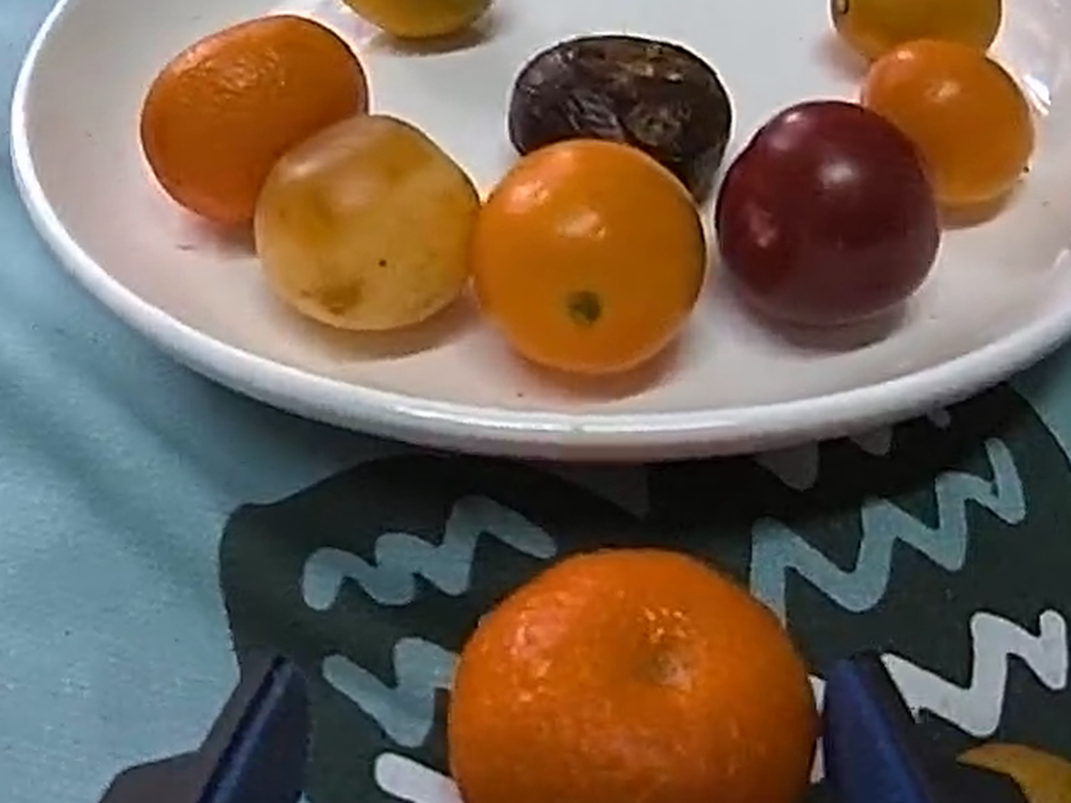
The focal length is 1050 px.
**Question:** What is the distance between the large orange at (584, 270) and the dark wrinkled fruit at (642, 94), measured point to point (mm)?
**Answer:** 55

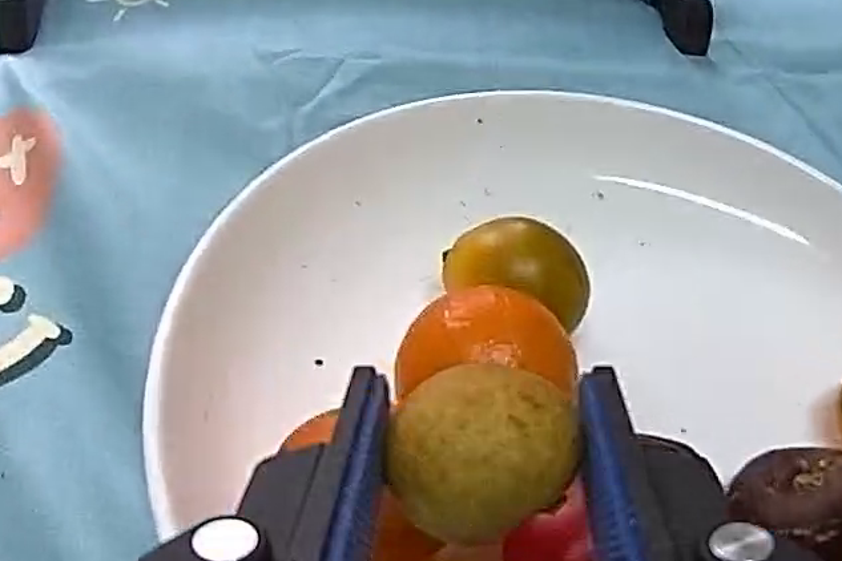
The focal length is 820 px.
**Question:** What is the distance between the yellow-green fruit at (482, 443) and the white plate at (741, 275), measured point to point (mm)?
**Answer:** 196

